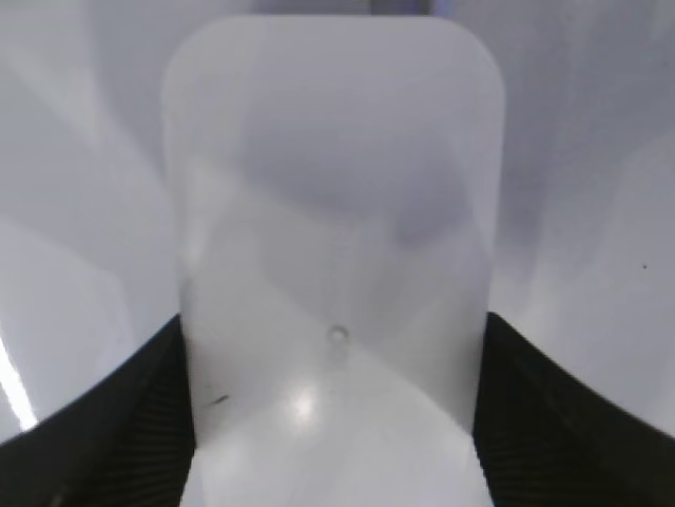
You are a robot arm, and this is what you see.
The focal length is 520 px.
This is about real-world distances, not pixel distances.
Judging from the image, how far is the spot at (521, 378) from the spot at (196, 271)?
Approx. 6.1 centimeters.
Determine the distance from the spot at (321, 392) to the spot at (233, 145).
Approx. 5.2 centimeters.
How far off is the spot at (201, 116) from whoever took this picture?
Approx. 9.1 centimeters.
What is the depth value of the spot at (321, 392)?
Approx. 10.6 centimeters.
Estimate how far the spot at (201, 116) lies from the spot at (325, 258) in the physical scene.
Approx. 3.4 centimeters.
